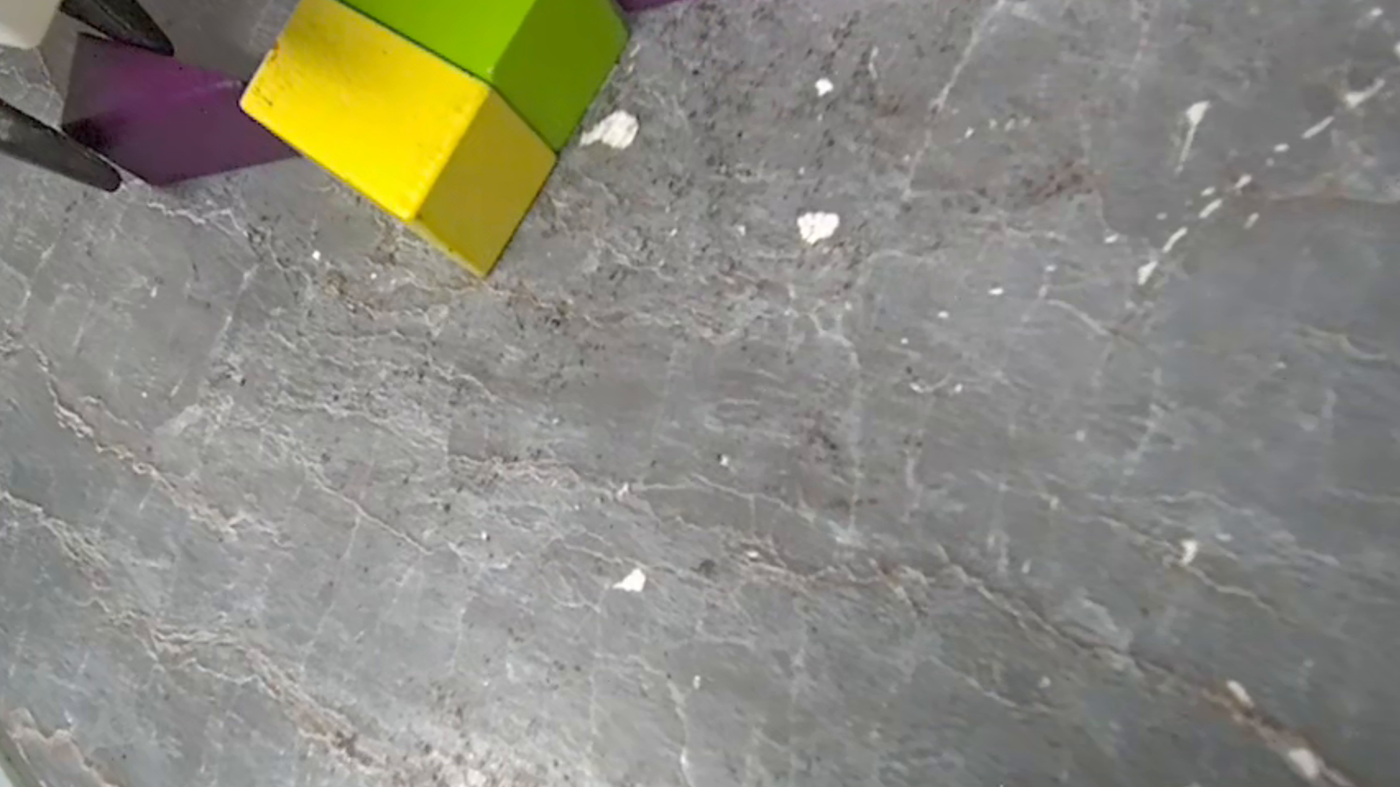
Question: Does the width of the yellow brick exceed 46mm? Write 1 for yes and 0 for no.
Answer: 0

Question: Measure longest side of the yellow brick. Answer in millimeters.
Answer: The real-world length of the yellow brick comes to approximately 64mm.

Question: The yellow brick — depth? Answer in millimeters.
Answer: The range from the camera to the yellow brick is 223mm.

